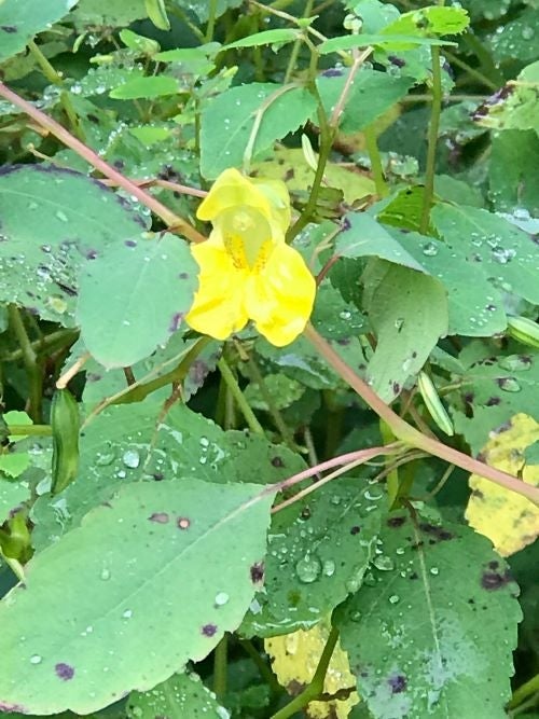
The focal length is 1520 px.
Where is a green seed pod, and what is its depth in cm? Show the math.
Location: (64, 439)
Opposite edges: (61, 491), (65, 389)
Size in pixels = √((65 − 61)² + (491 − 389)²) = 102 px
Real size ≈ 2.2 cm
Depth = focal length × real size ÷ size in pixels = 1520 × 2.2 ÷ 102 = 32.8 cm
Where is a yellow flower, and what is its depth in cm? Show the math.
Location: (250, 262)
Opposite edges: (235, 169), (274, 344)
Size in pixels = √((274 − 235)² + (344 − 169)²) = 179 px
Real size ≈ 3.8 cm
Depth = focal length × real size ÷ size in pixels = 1520 × 3.8 ÷ 179 = 32.3 cm
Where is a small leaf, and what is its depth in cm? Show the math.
Location: (135, 298)
Opposite edges: (93, 355), (179, 238)
Size in pixels = √((179 − 93)² + (355 − 238)²) = 145 px
Real size ≈ 2.8 cm
Depth = focal length × real size ÷ size in pixels = 1520 × 2.8 ÷ 145 = 29.4 cm
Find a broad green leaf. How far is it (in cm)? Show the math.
Location: (155, 459)
Opposite edges: (35, 505), (298, 455)
Size in pixels = √((298 − 35)² + (505 − 455)²) = 268 px
Real size ≈ 6.3 cm
Depth = focal length × real size ÷ size in pixels = 1520 × 6.3 ÷ 268 = 35.7 cm
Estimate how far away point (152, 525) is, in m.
0.32
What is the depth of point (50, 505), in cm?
34.8
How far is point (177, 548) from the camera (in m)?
0.31
